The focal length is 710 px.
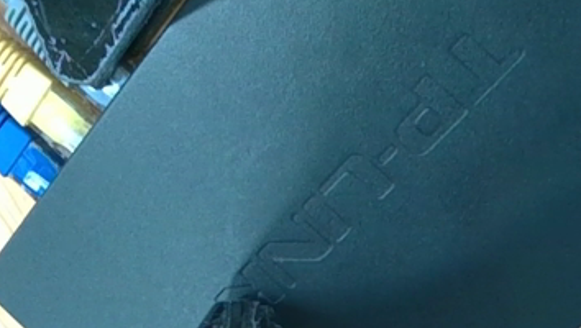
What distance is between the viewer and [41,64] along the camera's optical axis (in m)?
0.160

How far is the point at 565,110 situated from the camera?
0.431 ft

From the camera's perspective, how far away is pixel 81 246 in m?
0.154

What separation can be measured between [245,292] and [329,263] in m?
0.019

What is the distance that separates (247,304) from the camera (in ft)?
0.475

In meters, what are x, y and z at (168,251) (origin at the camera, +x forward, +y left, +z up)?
(0.150, 0.027, -0.019)

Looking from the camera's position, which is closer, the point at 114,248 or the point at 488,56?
the point at 488,56

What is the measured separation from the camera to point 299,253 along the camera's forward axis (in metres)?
0.145

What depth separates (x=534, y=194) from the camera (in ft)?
0.442

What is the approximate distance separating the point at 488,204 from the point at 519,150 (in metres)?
0.011

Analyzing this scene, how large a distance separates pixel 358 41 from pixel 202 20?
3.1 centimetres

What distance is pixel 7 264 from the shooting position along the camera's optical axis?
15.9 cm

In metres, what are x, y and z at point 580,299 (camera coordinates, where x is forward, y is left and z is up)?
(0.137, -0.055, -0.026)

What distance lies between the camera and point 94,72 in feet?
0.494

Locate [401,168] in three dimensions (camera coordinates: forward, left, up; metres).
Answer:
(0.138, -0.021, -0.001)

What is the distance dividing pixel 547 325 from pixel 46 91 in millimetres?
117

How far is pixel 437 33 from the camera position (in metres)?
0.133

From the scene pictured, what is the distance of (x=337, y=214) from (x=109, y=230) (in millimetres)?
50

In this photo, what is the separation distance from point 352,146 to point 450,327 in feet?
0.136

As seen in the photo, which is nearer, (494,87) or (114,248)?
(494,87)
